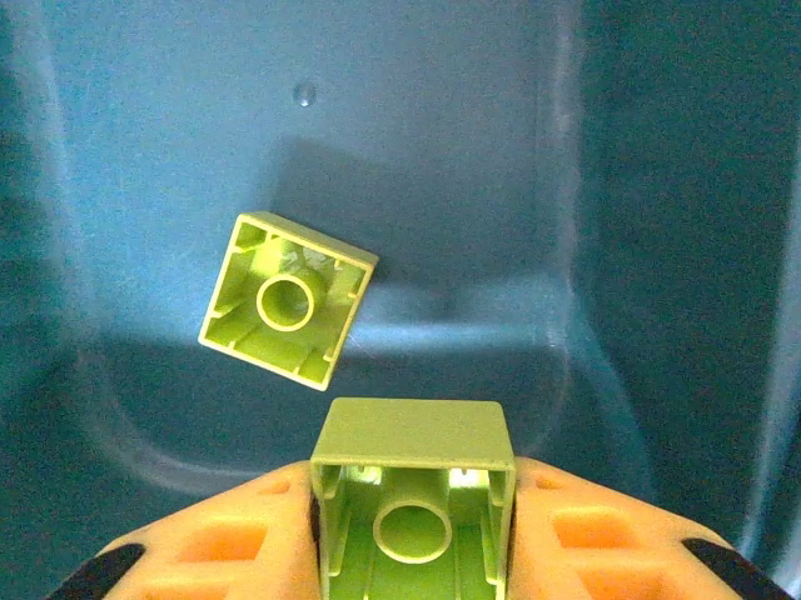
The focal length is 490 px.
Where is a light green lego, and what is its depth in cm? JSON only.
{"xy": [407, 549], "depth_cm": 8.4}
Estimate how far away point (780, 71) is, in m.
0.069
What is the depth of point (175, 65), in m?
0.120
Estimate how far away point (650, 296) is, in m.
0.100
